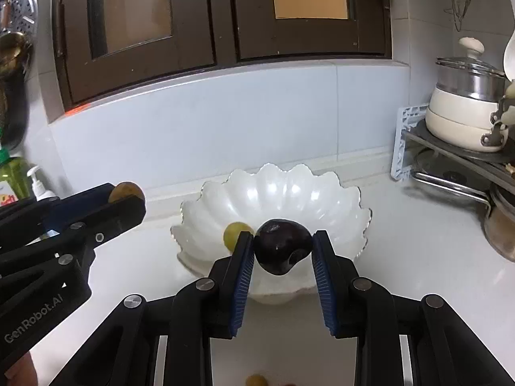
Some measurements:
Before I pick it up, is the dark purple plum at x=282, y=245 wider than 5.8 centimetres? (yes/no)
No
How long would a straight line from the dark purple plum at x=282, y=245 to the white counter at x=418, y=256 be, in centimetres? Round it.
31 centimetres
Could you figure out which of the dark purple plum at x=282, y=245 and the small yellow fruit at x=256, y=383 is farther away?
The small yellow fruit
